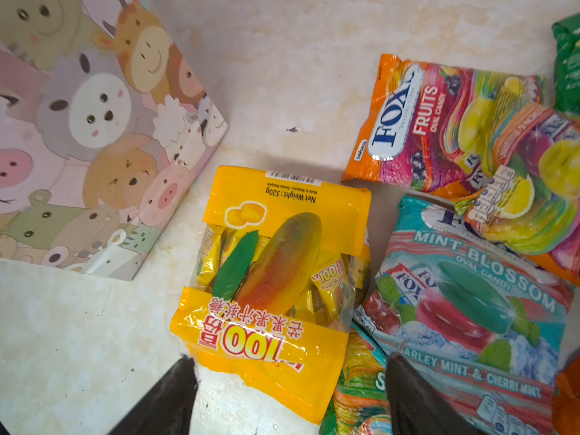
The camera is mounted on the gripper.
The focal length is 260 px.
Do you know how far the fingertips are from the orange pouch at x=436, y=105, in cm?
about 24.4cm
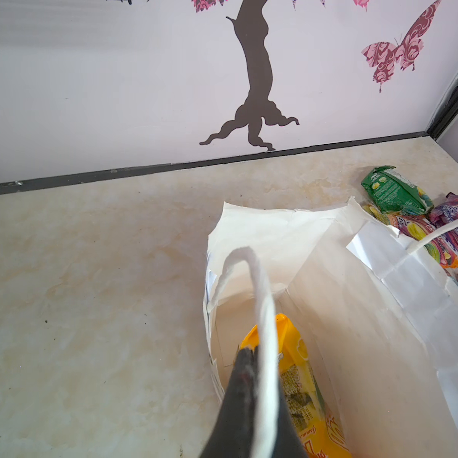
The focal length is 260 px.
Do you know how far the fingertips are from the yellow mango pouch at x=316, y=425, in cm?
about 23.6cm
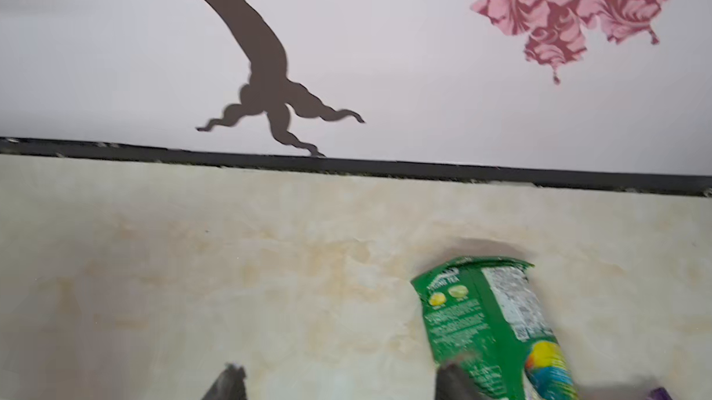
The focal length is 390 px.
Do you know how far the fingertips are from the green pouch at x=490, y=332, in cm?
about 32.8cm
